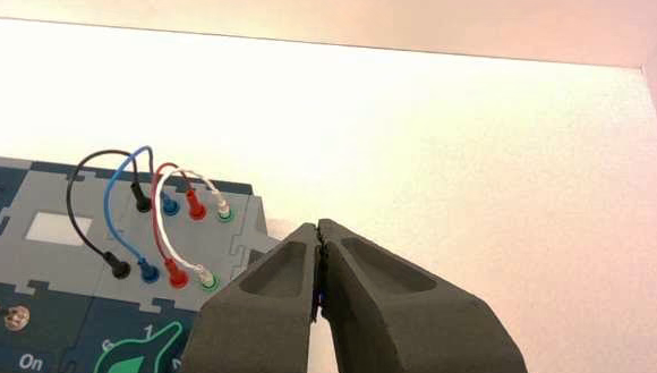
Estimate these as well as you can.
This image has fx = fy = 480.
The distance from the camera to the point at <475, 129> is 0.541 meters.
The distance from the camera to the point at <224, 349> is 0.072 meters.
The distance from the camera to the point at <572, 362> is 0.419 meters.
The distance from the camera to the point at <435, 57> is 0.598 meters.
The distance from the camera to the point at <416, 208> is 0.488 meters.
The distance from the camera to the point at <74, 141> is 0.517 meters.
